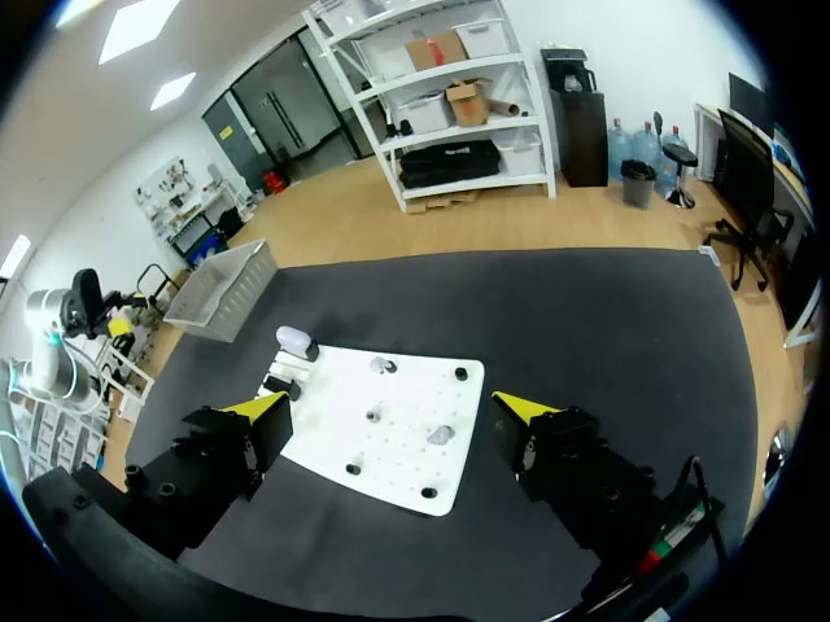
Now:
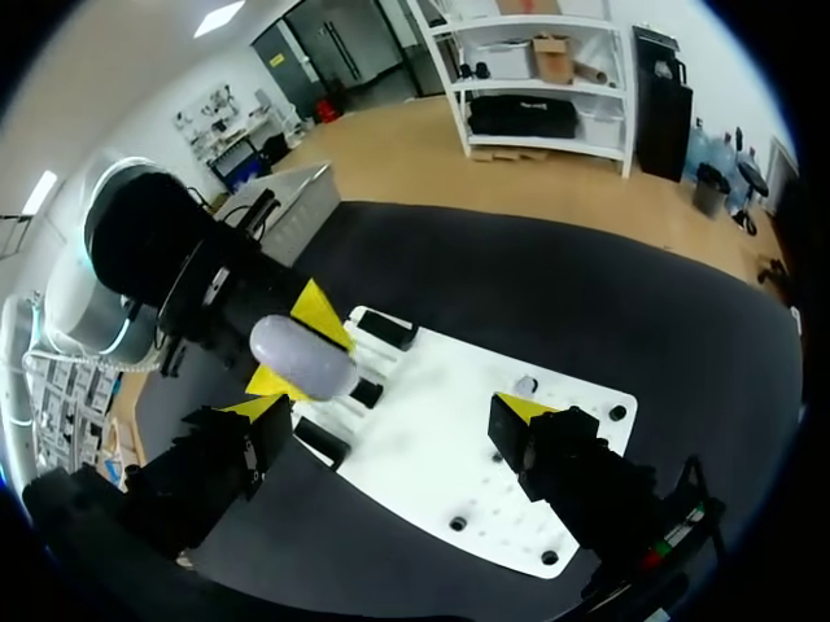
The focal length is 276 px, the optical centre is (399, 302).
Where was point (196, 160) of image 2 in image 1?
[157, 236]
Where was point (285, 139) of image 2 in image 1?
[239, 213]
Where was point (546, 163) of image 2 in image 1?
[476, 203]
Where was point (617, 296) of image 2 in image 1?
[468, 295]
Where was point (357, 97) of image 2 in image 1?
[302, 165]
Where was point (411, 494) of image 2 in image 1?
[324, 457]
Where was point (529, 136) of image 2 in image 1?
[457, 181]
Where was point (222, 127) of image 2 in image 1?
[179, 203]
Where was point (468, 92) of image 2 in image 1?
[398, 150]
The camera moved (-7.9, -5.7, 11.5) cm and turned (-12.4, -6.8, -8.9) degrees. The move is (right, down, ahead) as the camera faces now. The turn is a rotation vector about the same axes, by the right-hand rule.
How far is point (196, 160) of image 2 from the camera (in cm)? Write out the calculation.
Match in image 1: (157, 236)
Lens distortion: too large to triangulate
Depth ≈ 280.2 cm
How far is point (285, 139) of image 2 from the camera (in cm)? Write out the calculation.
Match in image 1: (239, 213)
Lens distortion: too large to triangulate
Depth ≈ 376.3 cm
